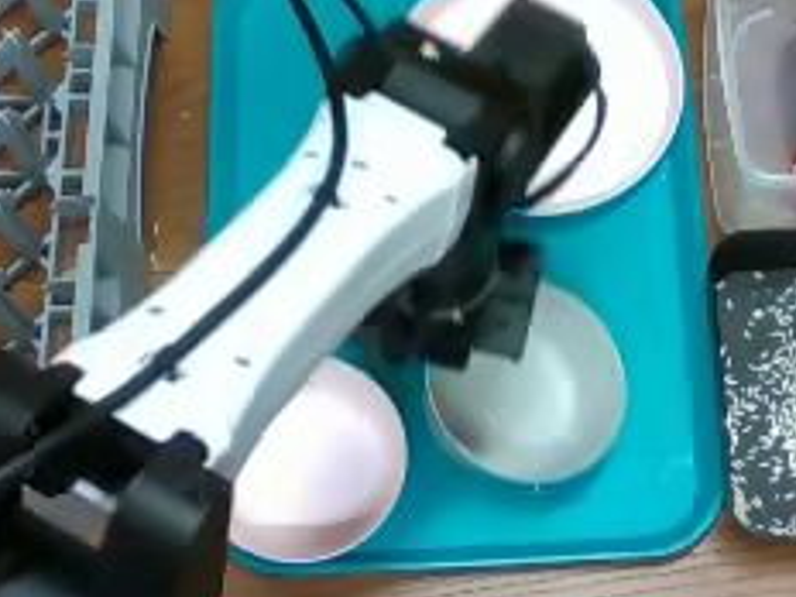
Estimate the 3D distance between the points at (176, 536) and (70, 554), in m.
0.072
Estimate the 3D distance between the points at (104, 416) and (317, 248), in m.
0.098
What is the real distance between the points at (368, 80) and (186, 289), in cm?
12.9
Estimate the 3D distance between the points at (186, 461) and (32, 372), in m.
0.056
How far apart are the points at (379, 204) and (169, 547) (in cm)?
15.8
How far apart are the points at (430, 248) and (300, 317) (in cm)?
8.9
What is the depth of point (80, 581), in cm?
49.4
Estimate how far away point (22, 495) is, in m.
0.525
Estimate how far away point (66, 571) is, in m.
0.496
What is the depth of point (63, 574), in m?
0.494
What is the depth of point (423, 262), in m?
0.594
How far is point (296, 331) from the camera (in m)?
0.512
